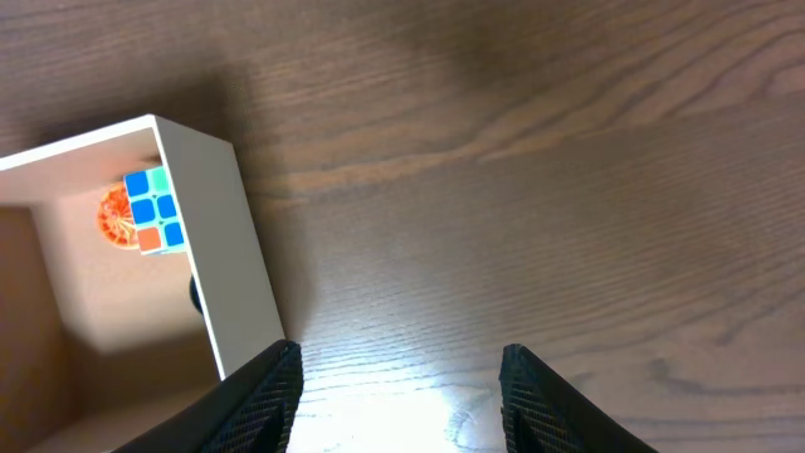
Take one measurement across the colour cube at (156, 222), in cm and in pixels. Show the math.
Real size ≈ 5.6 cm
Opposite edges: (145, 171), (164, 252)
Size in the image = sqrt((164 - 145)^2 + (252 - 171)^2) = 83 px
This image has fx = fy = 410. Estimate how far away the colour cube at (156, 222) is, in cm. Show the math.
Distance = focal length * real size / size in the image = 410 * 5.6 / 83 = 27.7 cm
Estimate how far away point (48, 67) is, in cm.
33.4
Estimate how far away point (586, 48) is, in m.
0.313
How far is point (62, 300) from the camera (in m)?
0.338
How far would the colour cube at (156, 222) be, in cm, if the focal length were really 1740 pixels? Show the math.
Distance = focal length * real size / size in the image = 1740 * 5.6 / 83 = 117.4 cm
